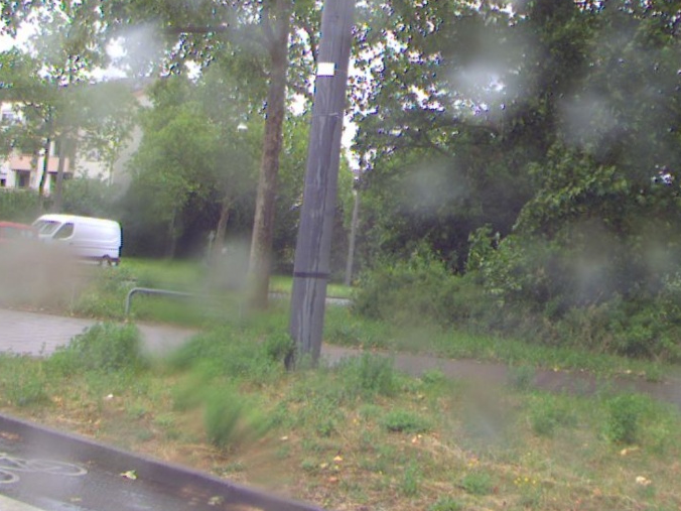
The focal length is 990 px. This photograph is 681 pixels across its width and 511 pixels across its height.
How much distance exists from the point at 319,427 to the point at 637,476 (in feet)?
7.70

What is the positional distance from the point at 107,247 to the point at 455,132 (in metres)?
21.1

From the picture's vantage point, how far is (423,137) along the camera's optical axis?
34.8 metres

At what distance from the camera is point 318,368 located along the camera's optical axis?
977cm

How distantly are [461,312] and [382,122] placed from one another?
1498 centimetres

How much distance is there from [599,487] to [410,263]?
60.7 ft

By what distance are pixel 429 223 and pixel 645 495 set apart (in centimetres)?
2460

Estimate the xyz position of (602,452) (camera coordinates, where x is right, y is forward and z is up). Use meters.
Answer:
(2.00, 7.52, -1.44)

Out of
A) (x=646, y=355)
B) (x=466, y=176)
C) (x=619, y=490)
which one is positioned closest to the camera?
(x=619, y=490)

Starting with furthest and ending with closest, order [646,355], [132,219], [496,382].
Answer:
[132,219] > [646,355] > [496,382]

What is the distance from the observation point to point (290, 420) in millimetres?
7812

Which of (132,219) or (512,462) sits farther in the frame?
(132,219)

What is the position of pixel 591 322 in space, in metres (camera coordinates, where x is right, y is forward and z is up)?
(4.12, 16.23, -1.05)

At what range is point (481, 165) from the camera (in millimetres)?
31260

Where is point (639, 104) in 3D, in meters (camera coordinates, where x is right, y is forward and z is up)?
(5.07, 16.84, 2.45)

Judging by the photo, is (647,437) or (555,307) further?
(555,307)

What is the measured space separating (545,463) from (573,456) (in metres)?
0.30

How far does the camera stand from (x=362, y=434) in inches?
302

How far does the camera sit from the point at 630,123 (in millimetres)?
16695

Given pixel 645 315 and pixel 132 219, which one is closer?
pixel 645 315

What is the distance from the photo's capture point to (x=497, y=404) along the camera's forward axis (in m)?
8.76

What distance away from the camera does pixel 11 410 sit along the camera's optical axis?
8.10 m

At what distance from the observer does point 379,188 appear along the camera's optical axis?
33.3m
